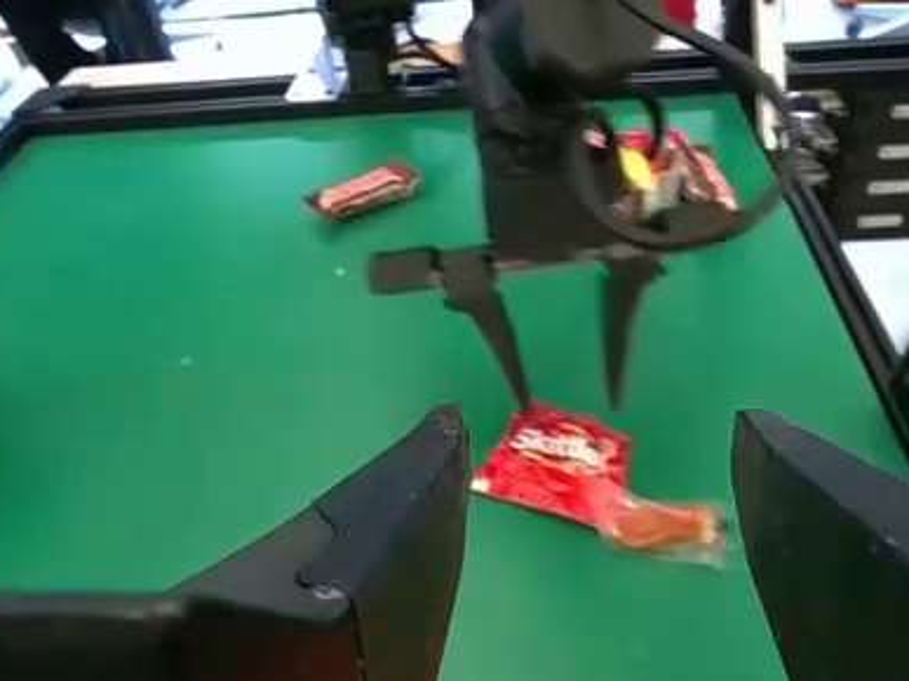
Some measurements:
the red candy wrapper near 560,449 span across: 7 centimeters.
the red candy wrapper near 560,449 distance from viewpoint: 41 centimeters.
